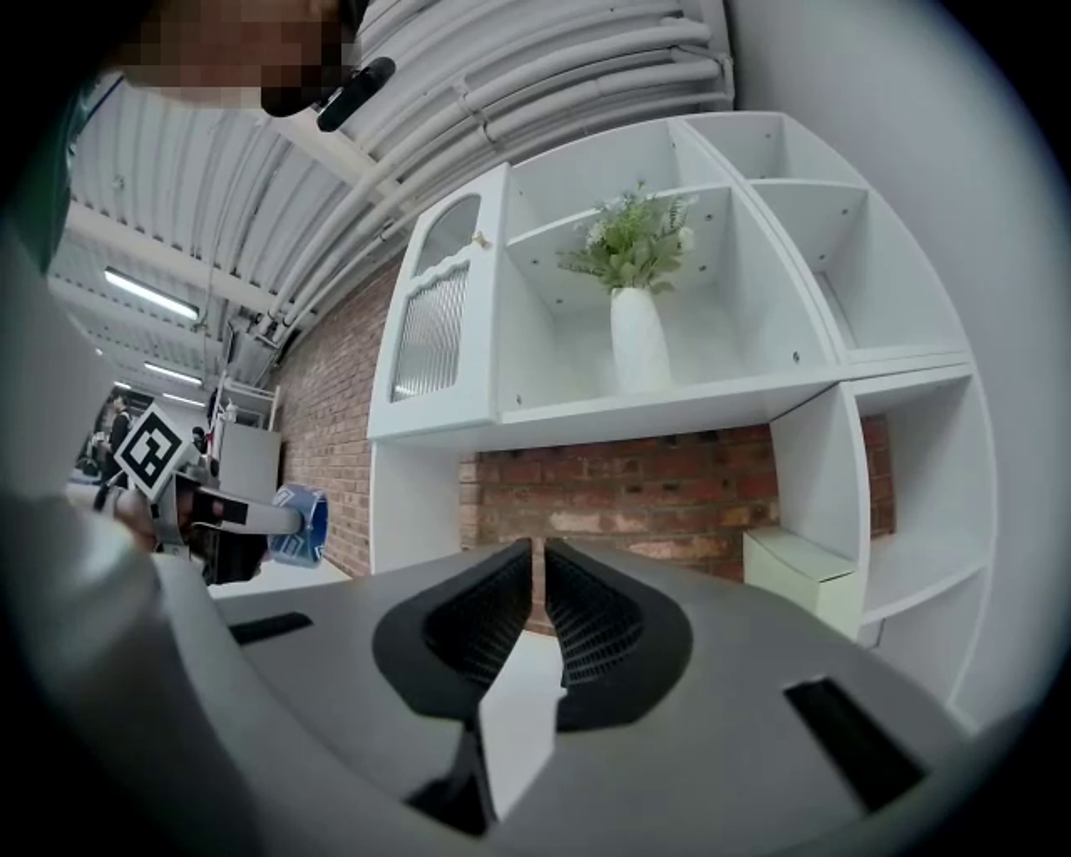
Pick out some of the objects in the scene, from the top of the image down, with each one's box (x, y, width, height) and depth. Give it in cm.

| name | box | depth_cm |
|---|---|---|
| green plant | [559, 192, 135, 101] | 30.0 |
| white vase | [611, 288, 62, 105] | 31.8 |

